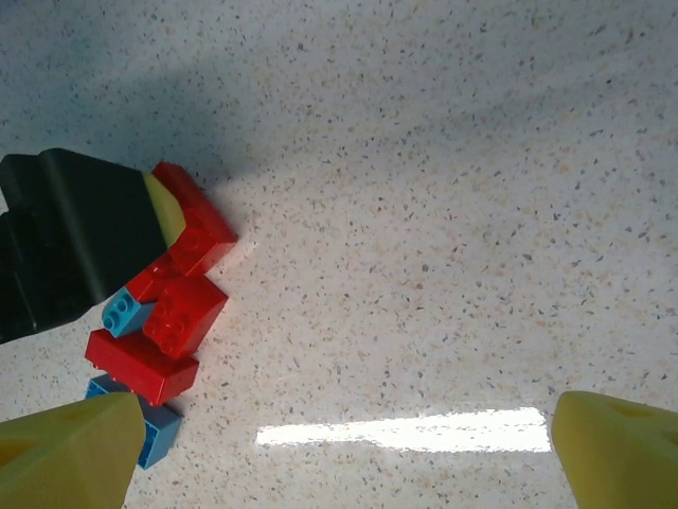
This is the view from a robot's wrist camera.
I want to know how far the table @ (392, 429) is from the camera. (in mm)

230

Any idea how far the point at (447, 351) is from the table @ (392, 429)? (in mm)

55

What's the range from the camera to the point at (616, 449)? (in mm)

74

